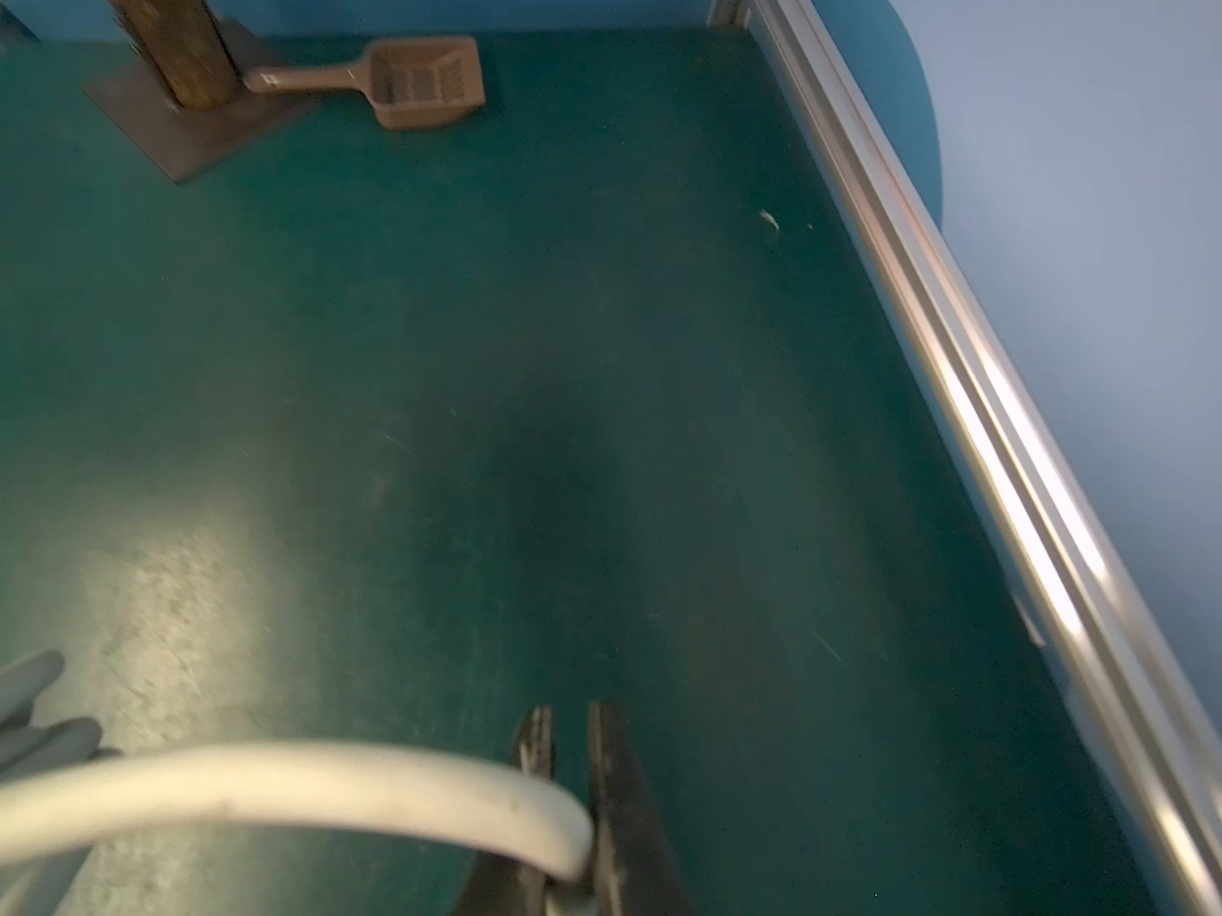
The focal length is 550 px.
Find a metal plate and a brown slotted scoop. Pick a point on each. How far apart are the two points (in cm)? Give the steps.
Metal plate: at (184, 138), depth: about 45.9 cm
Brown slotted scoop: at (417, 77), depth: about 50.2 cm
Difference across the image: about 20.0 cm
Depth difference = 50.2 - 45.9 = 4.3 cm
Total distance = sqrt(difference across the image^2 + depth difference^2) = sqrt(20.0^2 + 4.3^2) = 20.5 cm
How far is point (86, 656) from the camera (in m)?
0.300
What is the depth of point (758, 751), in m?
0.306
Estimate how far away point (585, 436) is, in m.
0.377
